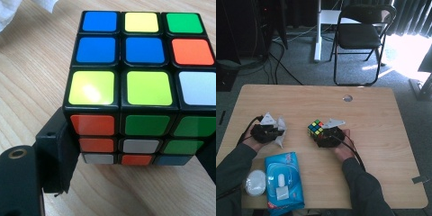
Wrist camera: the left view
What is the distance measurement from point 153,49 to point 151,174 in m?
0.081

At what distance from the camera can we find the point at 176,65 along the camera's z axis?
2.49 inches

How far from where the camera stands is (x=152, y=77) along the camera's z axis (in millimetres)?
61

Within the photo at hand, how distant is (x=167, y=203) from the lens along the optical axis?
0.110 metres

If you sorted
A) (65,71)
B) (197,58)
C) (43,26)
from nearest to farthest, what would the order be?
(197,58), (65,71), (43,26)

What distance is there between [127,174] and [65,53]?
0.407ft

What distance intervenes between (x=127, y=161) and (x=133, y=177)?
1.37 inches

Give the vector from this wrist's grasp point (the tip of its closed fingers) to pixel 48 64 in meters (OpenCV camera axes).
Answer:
(-0.067, -0.046, 0.066)

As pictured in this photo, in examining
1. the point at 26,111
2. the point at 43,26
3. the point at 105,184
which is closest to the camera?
the point at 105,184

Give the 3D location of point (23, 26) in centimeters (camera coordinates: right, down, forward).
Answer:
(-9.0, -8.7, 21.2)

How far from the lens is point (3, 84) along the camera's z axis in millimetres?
167

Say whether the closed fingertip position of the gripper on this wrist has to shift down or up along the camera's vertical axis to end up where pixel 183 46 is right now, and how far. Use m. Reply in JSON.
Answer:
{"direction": "up", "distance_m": 0.028}

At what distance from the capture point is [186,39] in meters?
0.070

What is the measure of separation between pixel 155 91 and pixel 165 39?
0.084 ft

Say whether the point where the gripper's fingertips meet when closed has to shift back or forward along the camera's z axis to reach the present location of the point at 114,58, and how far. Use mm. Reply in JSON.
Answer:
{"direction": "back", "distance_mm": 46}

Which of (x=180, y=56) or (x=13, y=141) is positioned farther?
(x=13, y=141)

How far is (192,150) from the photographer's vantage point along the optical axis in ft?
0.258

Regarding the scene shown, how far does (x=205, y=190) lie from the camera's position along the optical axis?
11.3cm

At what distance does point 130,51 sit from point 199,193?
95 mm

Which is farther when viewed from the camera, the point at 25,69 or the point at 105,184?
the point at 25,69

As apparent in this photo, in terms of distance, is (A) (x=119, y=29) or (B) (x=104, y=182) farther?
(B) (x=104, y=182)

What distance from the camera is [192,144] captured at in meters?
0.073

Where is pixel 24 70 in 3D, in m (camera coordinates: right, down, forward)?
(-0.073, -0.033, 0.175)

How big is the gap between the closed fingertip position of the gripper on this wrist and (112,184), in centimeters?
4.2

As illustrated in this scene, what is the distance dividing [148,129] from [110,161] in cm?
3.3

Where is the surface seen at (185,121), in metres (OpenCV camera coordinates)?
(0.024, 0.004, 0.059)

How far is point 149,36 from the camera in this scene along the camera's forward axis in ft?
0.237
